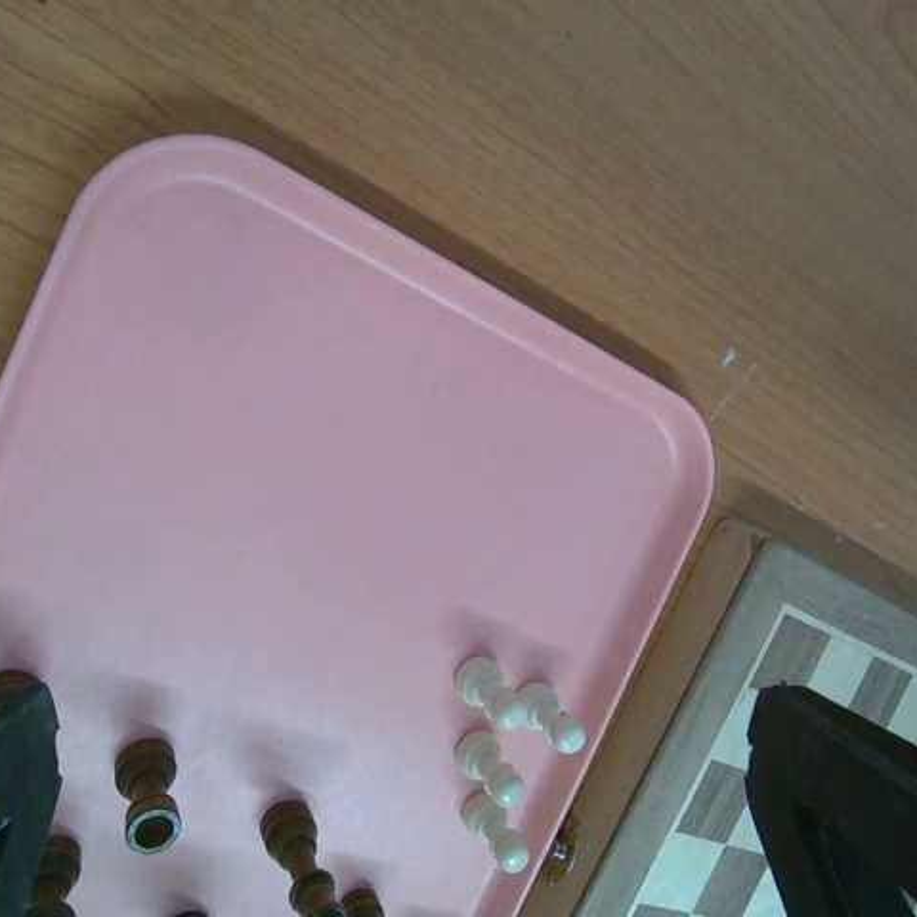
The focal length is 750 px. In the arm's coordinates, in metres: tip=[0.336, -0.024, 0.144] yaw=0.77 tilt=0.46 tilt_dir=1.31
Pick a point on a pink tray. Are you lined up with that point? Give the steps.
Pink tray: pixel (287, 469)
Where the gripper would land: (226, 501)
Gap right in the image ~ 0.018 m
Gap up in the image ~ 0.008 m
Image right, in the arm's axes = (cos(yaw), sin(yaw)) = (cos(0.77), sin(0.77)) = (0.718, 0.696)
Image up, in the arm's axes = (-sin(yaw), cos(yaw)) = (-0.696, 0.718)
Move = gap right * image right + gap up * image up = 0.018 * (0.718, 0.696) + 0.008 * (-0.696, 0.718) = (0.007, 0.018) m
New position = tip + move = (0.336, -0.024) + (0.007, 0.018) = (0.343, -0.006) m
Length of the move = sqrt(0.007**2 + 0.018**2) = 0.019 m
Lined up (within 0.02 m)? 0.019 < 0.02, so yes
